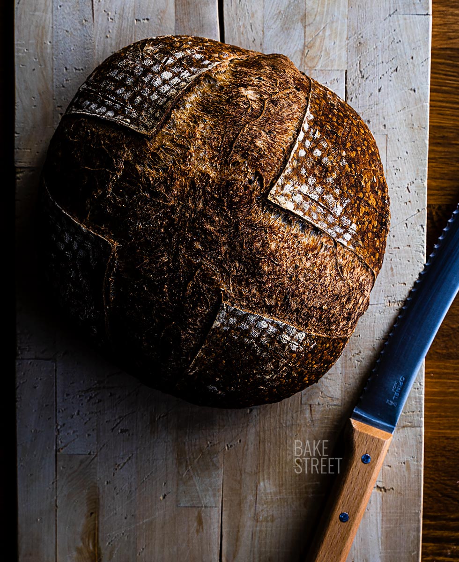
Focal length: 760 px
Measured across, the round sourdough loaf comes to 23.0 cm.
